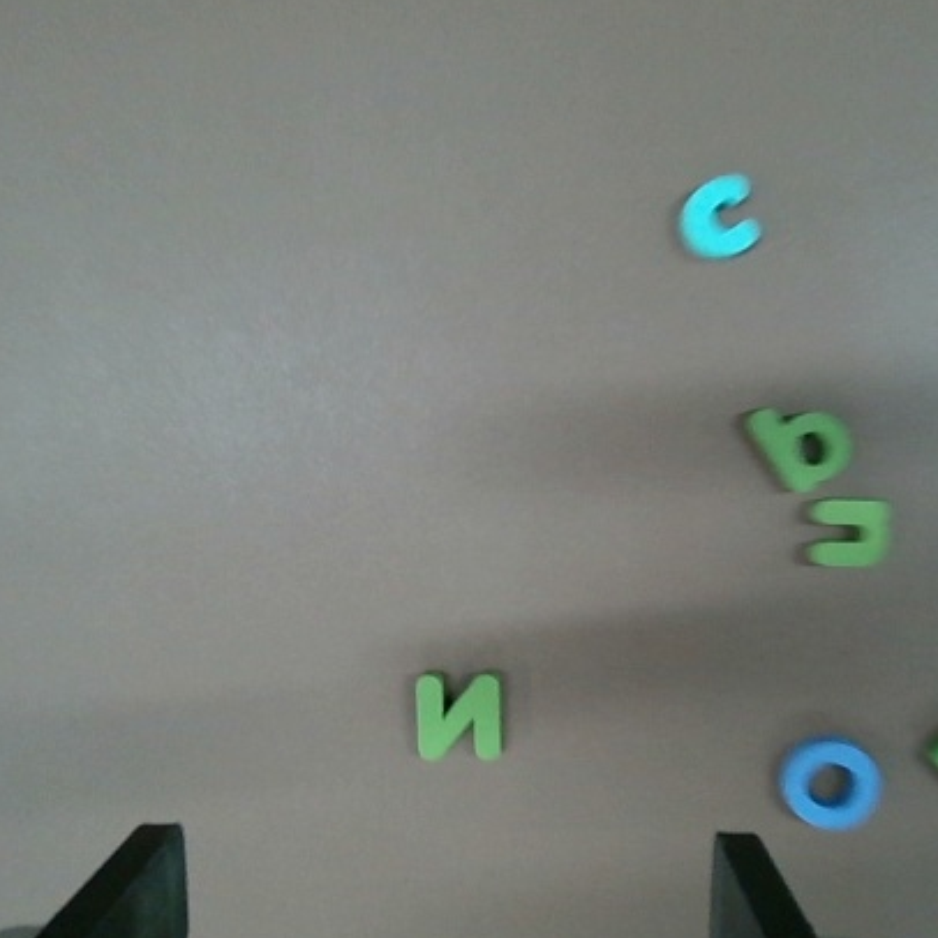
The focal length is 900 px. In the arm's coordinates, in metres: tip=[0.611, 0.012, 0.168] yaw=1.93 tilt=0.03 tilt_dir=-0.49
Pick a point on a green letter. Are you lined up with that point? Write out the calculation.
Green letter: pixel (477, 710)
Spot straight below the gripper: (490, 652)
Offset right in the image ~ -0.006 m
Offset up in the image ~ -0.020 m
Image right, in the arm's axes = (cos(yaw), sin(yaw)) = (cos(1.93), sin(1.93)) = (-0.352, 0.936)
Image up, in the arm's axes = (-sin(yaw), cos(yaw)) = (-0.936, -0.352)
Move = offset right * image right + offset up * image up = -0.006 * (-0.352, 0.936) + (-0.020) * (-0.936, -0.352) = (0.021, 0.001) m
Target = tip + move = (0.611, 0.012) + (0.021, 0.001) = (0.632, 0.013) m
Length of the move = sqrt(0.021**2 + 0.001**2) = 0.021 m
Lined up (within 0.02 m)? 0.021 >= 0.02, so no
